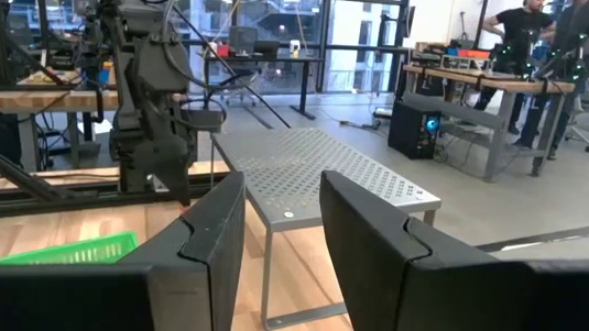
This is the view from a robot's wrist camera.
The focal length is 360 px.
[INFO] fingertip aim correction toward the basket located at [100, 250]: 20.7 cm left / 24.3 cm down.
